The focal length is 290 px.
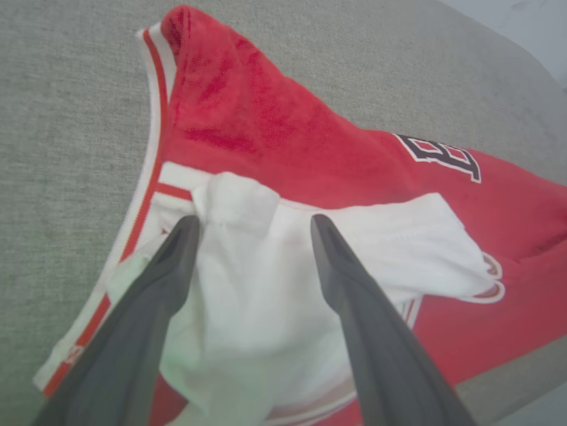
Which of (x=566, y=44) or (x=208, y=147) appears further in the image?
(x=566, y=44)

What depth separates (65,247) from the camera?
0.329ft

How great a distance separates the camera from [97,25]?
13.5cm

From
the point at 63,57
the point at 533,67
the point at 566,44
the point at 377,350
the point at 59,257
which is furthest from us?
the point at 566,44

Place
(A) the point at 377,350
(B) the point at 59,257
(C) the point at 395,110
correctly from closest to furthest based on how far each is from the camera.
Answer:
(A) the point at 377,350 → (B) the point at 59,257 → (C) the point at 395,110

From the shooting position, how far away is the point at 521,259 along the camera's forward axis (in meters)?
0.21

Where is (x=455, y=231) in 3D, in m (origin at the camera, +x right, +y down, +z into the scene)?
(0.079, 0.008, 0.138)

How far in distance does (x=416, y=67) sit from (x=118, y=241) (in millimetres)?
266

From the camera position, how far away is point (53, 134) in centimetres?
10.8

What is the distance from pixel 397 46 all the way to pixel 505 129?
0.13 meters

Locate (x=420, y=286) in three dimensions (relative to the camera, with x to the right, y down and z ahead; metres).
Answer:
(0.060, 0.032, 0.132)

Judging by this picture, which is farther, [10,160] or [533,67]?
[533,67]

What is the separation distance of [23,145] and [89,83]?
0.132 feet

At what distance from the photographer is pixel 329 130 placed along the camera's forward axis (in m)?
0.15

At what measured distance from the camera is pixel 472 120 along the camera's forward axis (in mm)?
256

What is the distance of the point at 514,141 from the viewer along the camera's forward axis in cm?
27.7

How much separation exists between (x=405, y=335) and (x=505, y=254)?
18.9cm

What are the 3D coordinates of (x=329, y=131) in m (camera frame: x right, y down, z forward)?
(0.024, -0.043, 0.150)

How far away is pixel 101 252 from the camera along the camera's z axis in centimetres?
10.5

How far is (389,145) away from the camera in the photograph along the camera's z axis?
176 mm

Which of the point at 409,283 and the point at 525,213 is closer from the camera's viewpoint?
the point at 409,283

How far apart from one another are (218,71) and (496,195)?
210mm
